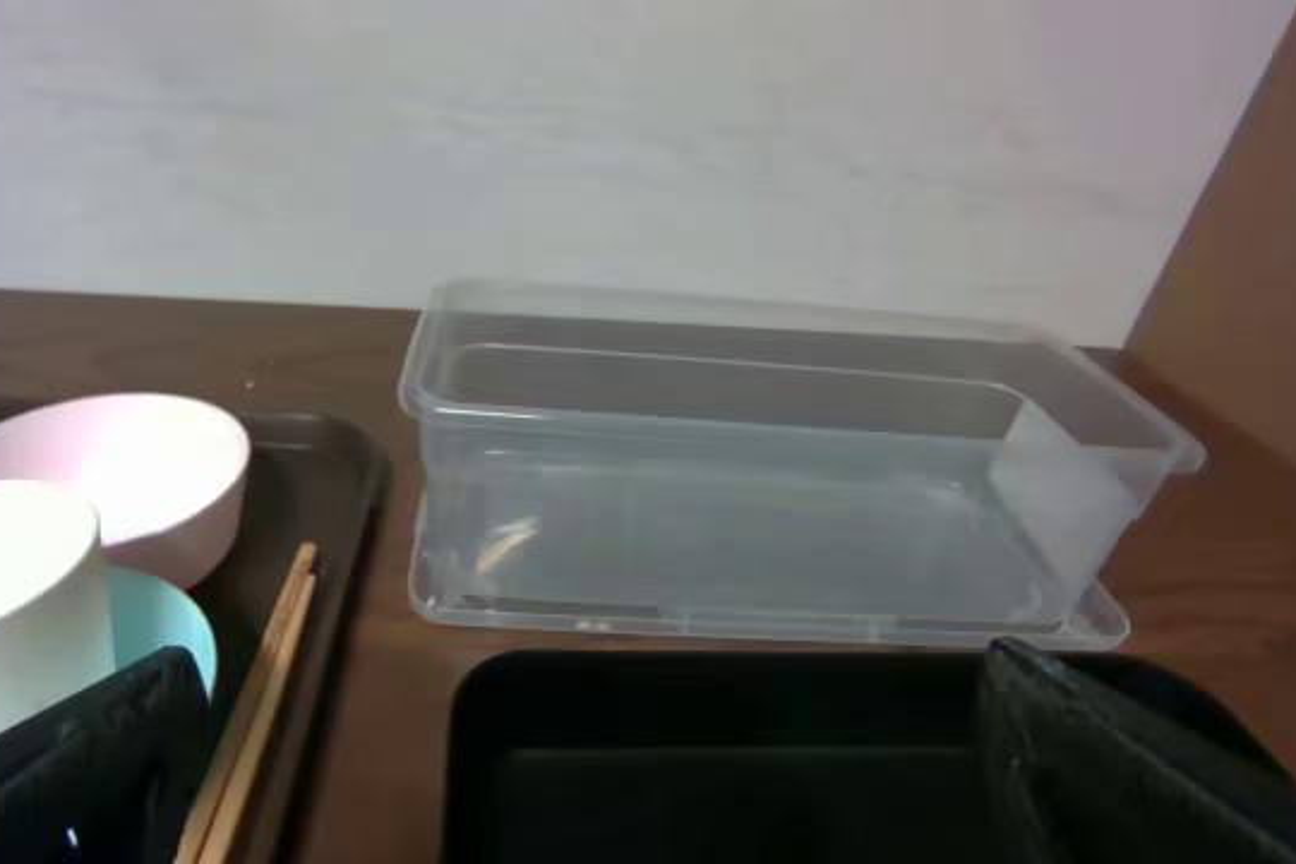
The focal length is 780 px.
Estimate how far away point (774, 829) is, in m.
0.258
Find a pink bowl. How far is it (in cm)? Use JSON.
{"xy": [128, 469], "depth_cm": 36.6}
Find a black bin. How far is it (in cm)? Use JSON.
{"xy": [776, 745], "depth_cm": 28.4}
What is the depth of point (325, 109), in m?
0.522
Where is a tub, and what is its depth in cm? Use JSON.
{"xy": [747, 481], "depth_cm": 30.9}
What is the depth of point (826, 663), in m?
0.272
